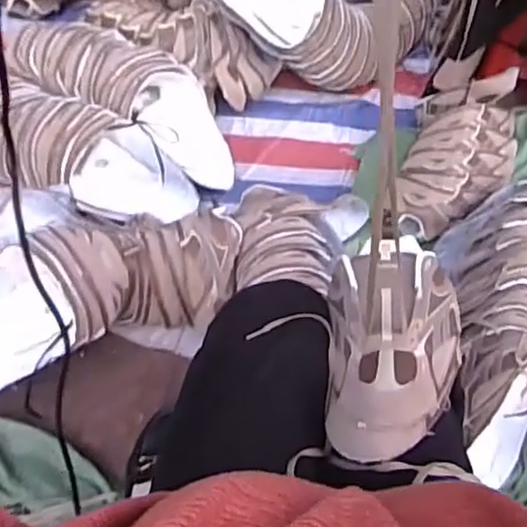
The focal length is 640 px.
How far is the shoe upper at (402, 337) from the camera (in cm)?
69.3
